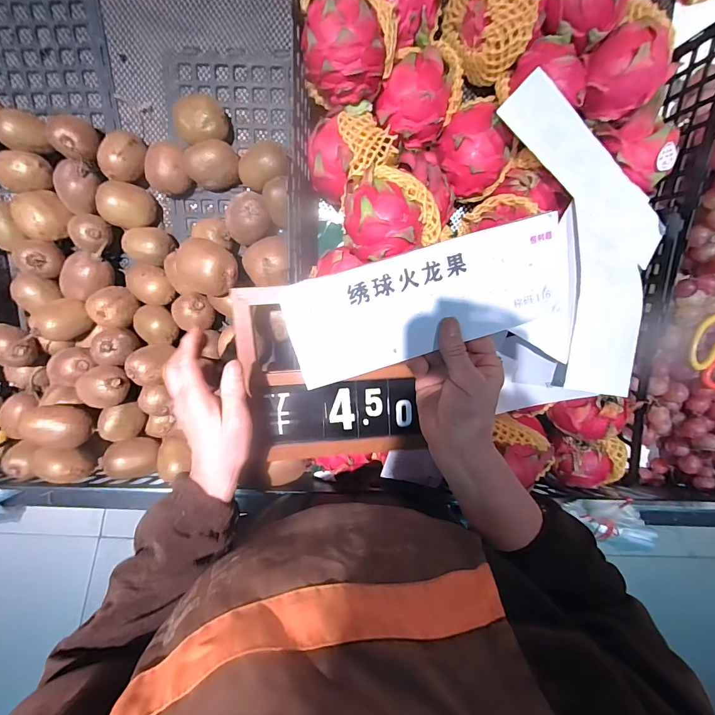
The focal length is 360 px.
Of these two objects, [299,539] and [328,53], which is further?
[328,53]

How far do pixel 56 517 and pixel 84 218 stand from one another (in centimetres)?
183.7

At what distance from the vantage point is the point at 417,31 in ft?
1.357

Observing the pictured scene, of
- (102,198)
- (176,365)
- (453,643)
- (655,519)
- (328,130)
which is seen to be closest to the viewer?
(453,643)

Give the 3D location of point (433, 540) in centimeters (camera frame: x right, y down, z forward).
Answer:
(6.2, 15.1, 29.6)

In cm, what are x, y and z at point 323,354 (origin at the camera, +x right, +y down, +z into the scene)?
(-3.0, -0.3, 31.3)

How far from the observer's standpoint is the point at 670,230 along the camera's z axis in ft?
1.400

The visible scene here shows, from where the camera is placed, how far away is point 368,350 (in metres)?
0.316

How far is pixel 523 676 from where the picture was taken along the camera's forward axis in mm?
196

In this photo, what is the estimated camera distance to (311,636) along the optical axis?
0.210 m

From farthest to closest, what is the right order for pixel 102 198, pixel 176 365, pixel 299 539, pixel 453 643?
pixel 102 198, pixel 176 365, pixel 299 539, pixel 453 643

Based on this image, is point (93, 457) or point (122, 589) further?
point (93, 457)

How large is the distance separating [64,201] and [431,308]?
19.89 inches

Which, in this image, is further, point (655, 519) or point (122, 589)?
point (655, 519)

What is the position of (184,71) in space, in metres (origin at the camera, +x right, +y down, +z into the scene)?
(-0.231, -0.382, 0.478)

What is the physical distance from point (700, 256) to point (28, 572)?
250.9 centimetres

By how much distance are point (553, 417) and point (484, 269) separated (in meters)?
0.303

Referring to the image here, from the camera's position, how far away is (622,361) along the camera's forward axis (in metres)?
0.412

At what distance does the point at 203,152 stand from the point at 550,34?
0.437m

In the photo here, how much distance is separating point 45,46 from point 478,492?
754 mm

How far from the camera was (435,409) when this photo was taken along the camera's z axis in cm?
31.5

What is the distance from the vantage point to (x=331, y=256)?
466 mm

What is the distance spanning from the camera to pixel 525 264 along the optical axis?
0.315 metres
